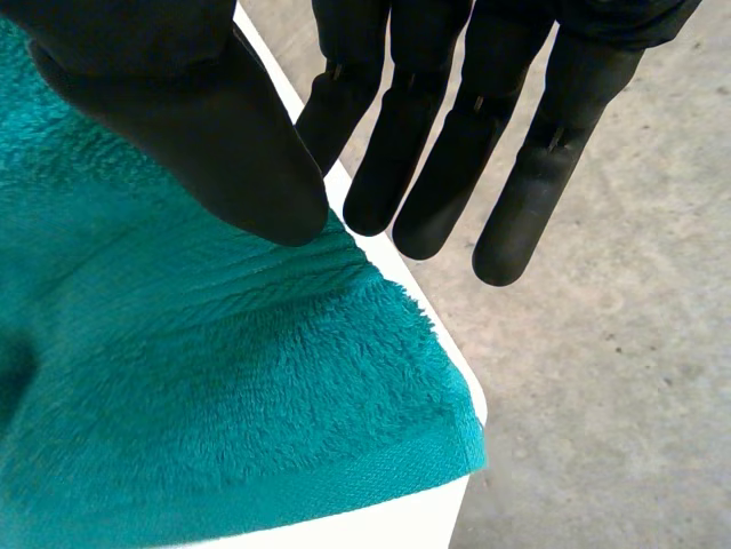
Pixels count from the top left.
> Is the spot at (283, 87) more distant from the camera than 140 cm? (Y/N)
N
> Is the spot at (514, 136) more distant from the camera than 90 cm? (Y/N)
N
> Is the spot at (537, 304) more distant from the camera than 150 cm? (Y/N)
N
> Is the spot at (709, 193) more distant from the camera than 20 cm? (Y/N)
Y
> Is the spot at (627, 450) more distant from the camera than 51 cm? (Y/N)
Y
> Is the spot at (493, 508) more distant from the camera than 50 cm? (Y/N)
Y
